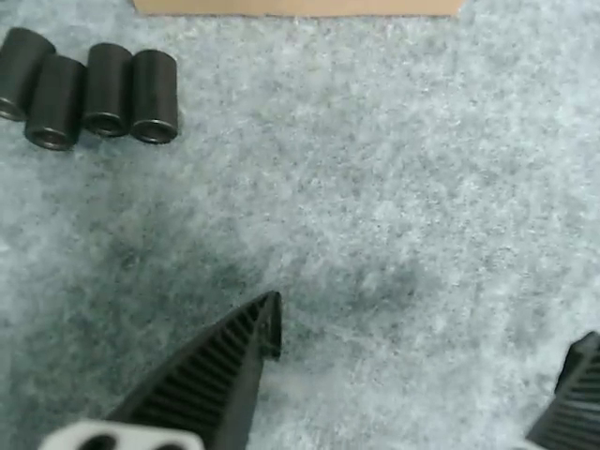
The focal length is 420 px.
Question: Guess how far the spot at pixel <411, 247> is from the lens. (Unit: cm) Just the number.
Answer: 16.2

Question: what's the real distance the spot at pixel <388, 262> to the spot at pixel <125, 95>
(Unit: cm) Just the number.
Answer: 11.9

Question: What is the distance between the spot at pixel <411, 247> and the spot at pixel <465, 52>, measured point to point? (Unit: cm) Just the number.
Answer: 10.0

